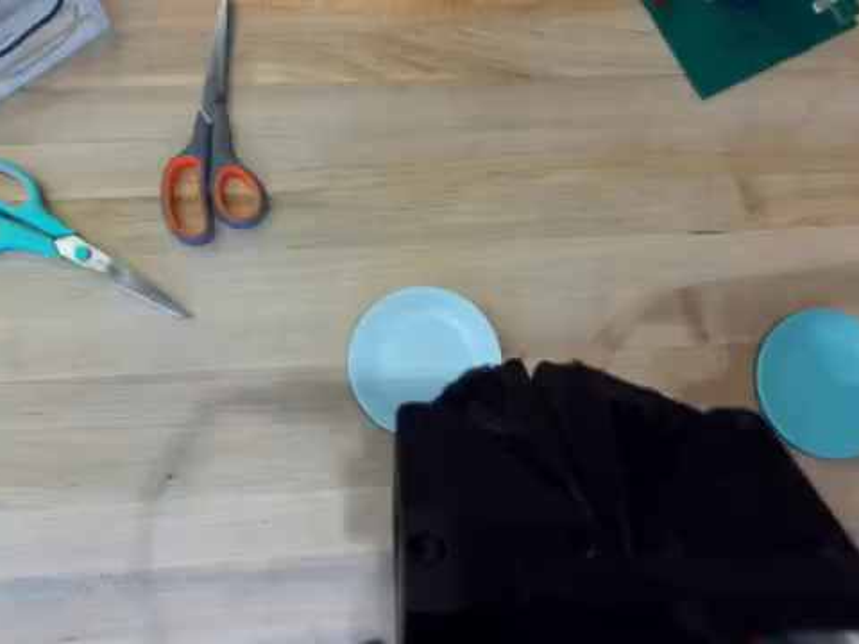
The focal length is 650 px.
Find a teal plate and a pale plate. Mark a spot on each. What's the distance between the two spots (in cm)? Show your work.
Teal plate: at (829, 380), depth ≈ 50.5 cm
Pale plate: at (419, 349), depth ≈ 49.1 cm
Gap in the image plane ≈ 32.0 cm
Depth gap = 50.5 - 49.1 = 1.4 cm
Total distance = √(gap in the image plane² + depth gap²) = √(32.0² + 1.4²) = 32.0 cm
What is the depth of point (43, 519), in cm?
46.2
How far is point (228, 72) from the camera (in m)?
0.52
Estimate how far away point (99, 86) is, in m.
0.51
